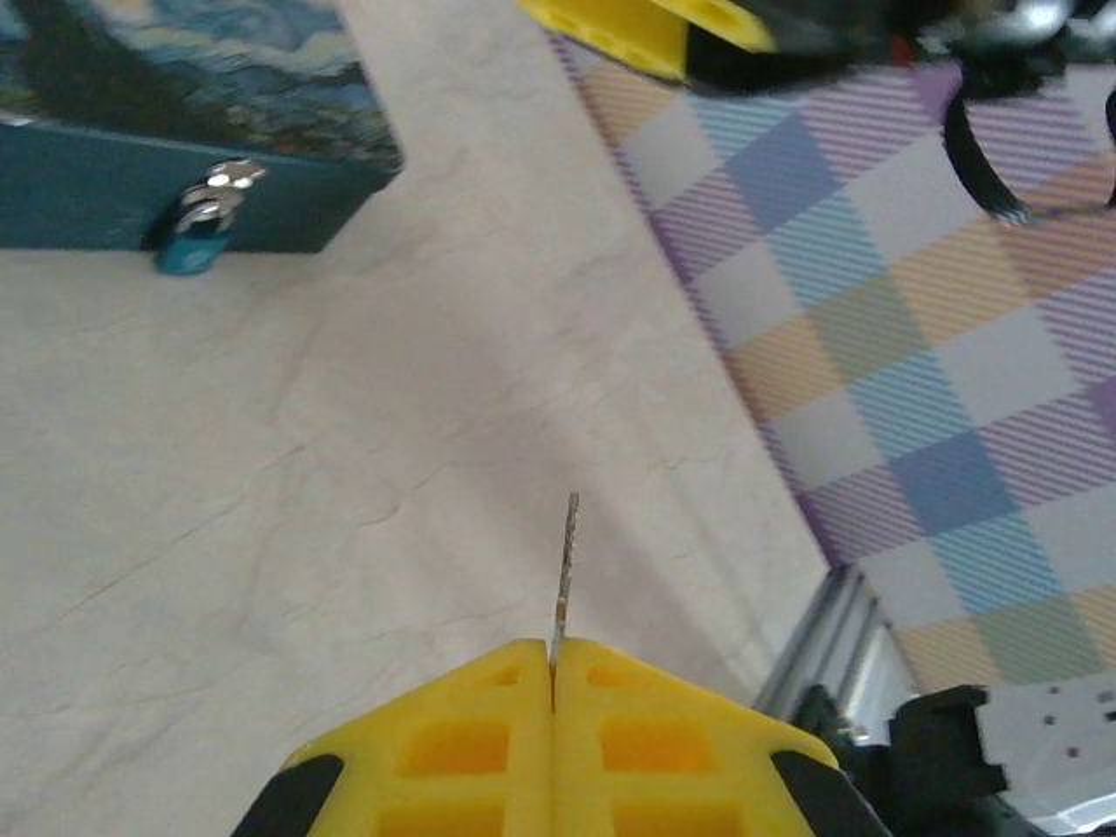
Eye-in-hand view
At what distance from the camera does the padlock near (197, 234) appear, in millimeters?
Roughly 285mm.

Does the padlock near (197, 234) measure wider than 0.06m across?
No.

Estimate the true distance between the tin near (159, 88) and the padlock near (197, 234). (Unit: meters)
Roughly 0.06m.

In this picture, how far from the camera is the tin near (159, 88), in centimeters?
Roughly 24cm.

